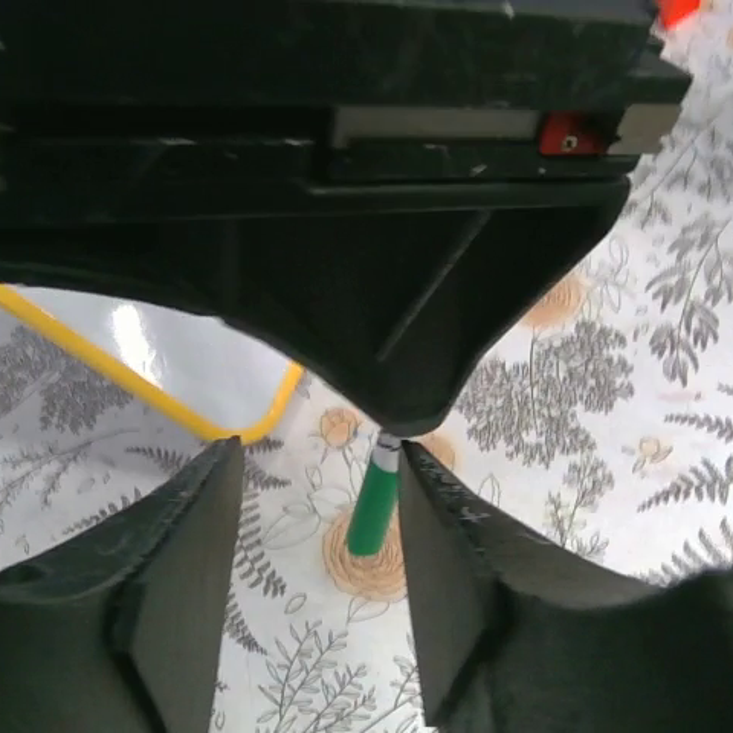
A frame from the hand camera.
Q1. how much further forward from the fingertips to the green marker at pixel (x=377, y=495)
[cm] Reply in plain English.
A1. Close to 1.3 cm.

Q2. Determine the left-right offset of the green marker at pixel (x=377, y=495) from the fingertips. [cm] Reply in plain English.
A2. 1.7 cm right, approximately.

